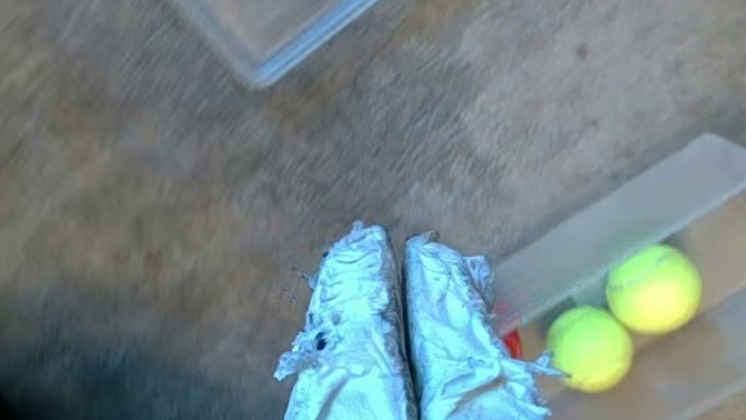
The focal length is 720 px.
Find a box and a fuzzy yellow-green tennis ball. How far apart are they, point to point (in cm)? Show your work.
Box: pixel (715, 205), depth ≈ 44.5 cm
Fuzzy yellow-green tennis ball: pixel (656, 286), depth ≈ 50.0 cm
Gap across the image ≈ 5.1 cm
Depth gap = 50.0 − 44.5 = 5.5 cm
Straight-line distance = √(gap across the image² + depth gap²) = √(5.1² + 5.5²) = 7.5 cm
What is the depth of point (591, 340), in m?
0.53
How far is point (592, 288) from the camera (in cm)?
55.9
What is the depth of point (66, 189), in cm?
48.6
